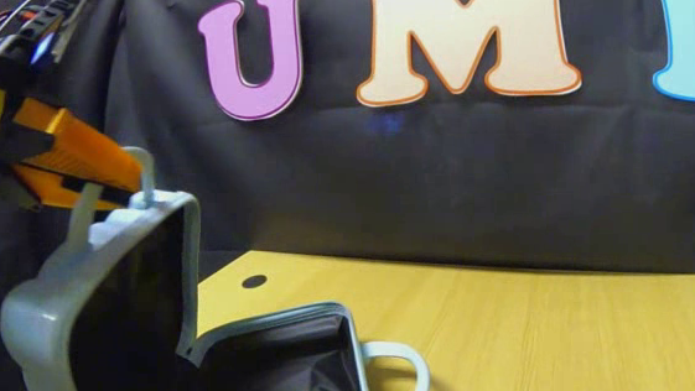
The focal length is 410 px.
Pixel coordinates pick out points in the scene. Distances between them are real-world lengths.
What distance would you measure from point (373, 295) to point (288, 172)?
340 millimetres

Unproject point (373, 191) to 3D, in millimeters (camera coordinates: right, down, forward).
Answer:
(48, -9, 746)

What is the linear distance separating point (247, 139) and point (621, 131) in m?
0.725

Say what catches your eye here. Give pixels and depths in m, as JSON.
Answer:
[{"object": "wooden worktop", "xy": [543, 390], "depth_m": 0.353}]

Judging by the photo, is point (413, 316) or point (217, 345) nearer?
point (217, 345)

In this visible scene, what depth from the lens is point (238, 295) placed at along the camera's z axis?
75.8 cm

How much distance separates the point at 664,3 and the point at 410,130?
514 mm

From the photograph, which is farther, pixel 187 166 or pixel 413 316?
pixel 187 166

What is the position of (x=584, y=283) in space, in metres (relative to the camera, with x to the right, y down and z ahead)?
(0.382, 0.161, 0.548)

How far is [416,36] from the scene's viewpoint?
64.3 centimetres

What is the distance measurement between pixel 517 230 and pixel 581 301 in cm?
18.2

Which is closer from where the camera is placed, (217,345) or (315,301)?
(217,345)

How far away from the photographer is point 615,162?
52.6 cm

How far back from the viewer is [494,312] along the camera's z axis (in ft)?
1.745

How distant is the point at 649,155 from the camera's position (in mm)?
493

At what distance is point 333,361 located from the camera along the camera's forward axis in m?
0.477

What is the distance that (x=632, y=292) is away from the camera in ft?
1.587

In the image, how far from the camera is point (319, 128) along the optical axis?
2.502ft
